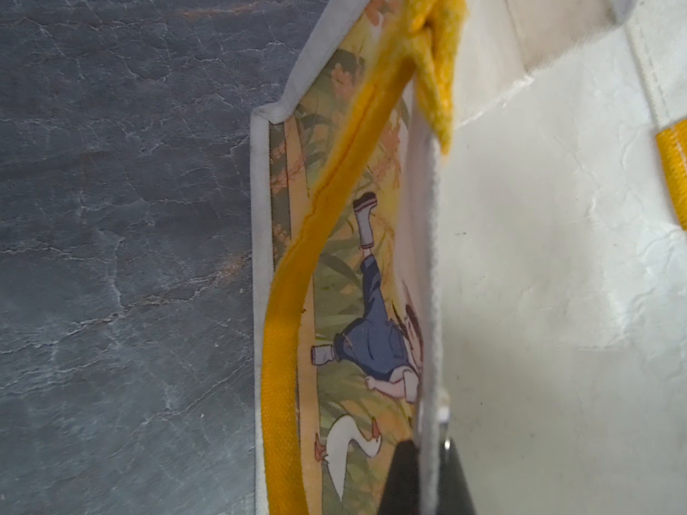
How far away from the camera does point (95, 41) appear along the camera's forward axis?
10.52 inches

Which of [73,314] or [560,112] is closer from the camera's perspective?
[560,112]

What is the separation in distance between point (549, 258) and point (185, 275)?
0.221 m

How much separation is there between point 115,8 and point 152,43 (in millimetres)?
28

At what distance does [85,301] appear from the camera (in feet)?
0.811

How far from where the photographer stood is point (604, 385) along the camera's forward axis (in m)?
0.177

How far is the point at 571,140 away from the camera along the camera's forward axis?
0.168 meters

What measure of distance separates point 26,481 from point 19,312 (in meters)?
0.083

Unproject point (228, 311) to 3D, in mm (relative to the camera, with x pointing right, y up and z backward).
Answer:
(-72, -33, -264)

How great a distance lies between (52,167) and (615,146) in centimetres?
31.3

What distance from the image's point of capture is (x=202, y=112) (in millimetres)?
277

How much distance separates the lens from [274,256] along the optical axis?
264 millimetres

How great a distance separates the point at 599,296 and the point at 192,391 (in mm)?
244

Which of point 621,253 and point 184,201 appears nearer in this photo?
point 621,253

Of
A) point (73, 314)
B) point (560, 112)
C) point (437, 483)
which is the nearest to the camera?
point (437, 483)

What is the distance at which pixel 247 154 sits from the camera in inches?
11.04

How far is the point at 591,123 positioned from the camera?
0.163 meters

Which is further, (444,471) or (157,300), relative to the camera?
(157,300)

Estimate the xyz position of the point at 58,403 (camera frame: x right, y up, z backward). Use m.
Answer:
(-0.151, -0.074, -0.238)

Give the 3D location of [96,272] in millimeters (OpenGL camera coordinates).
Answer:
(-141, -8, -251)

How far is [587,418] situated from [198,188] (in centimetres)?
26.8

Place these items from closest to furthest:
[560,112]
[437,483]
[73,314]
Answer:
[437,483]
[560,112]
[73,314]

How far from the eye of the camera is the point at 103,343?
246 millimetres
